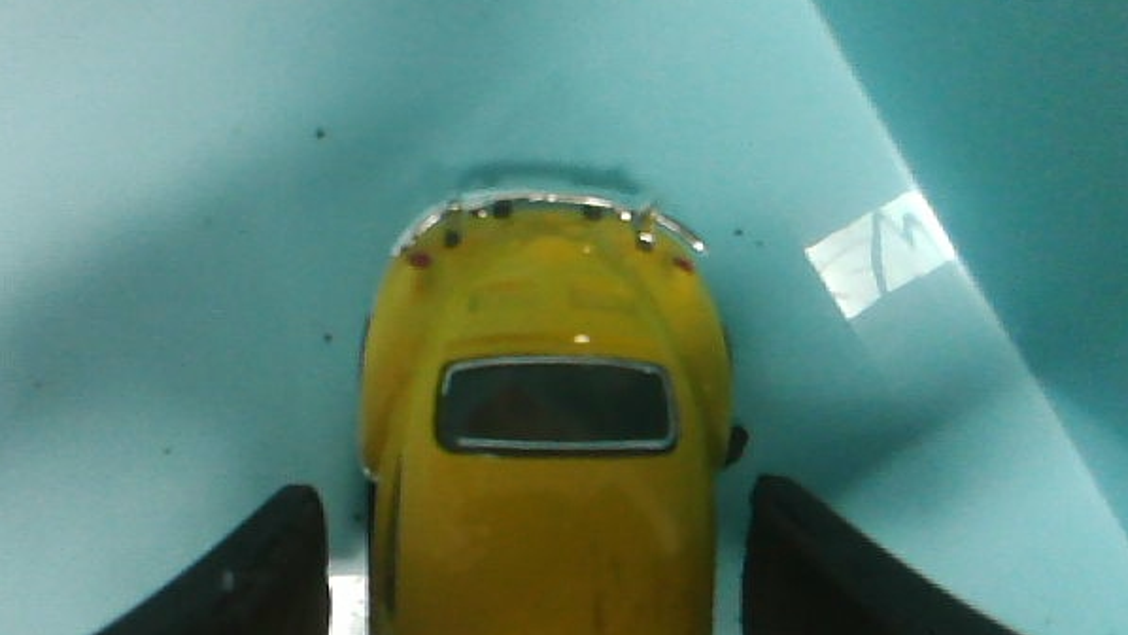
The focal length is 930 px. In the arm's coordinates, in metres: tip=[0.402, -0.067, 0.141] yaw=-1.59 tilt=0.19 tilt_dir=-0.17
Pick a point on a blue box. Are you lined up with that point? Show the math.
Blue box: at (152, 123)
Spot straight below the gripper: (527, 594)
Gap right in the picture ~ -0.049 m
Gap up in the picture ~ 0.056 m
Picture right, in the arm's axes = (cos(yaw), sin(yaw)) = (cos(-1.59), sin(-1.59)) = (-0.019, -1.000)
Picture up, in the arm's axes = (-sin(yaw), cos(yaw)) = (1.000, -0.019)
Move = gap right * picture right + gap up * picture up = -0.049 * (-0.019, -1.000) + 0.056 * (1.000, -0.019) = (0.057, 0.048) m
Goal = tip + move = (0.402, -0.067) + (0.057, 0.048) = (0.459, -0.019) m
Length of the move = sqrt(0.057**2 + 0.048**2) = 0.075 m
Lined up (within 0.02 m)? 0.075 >= 0.02, so no
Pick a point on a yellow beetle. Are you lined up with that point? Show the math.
Yellow beetle: at (545, 516)
Spot straight below the gripper: (527, 594)
Gap right in the picture ~ 0.001 m
Gap up in the picture ~ 0.017 m
Picture right, in the arm's axes = (cos(yaw), sin(yaw)) = (cos(-1.59), sin(-1.59)) = (-0.019, -1.000)
Picture up, in the arm's axes = (-sin(yaw), cos(yaw)) = (1.000, -0.019)
Move = gap right * picture right + gap up * picture up = 0.001 * (-0.019, -1.000) + 0.017 * (1.000, -0.019) = (0.017, -0.001) m
Goal = tip + move = (0.402, -0.067) + (0.017, -0.001) = (0.419, -0.068) m
Length of the move = sqrt(0.017**2 + (-0.001)**2) = 0.017 m
Lined up (within 0.02 m)? 0.017 < 0.02, so yes
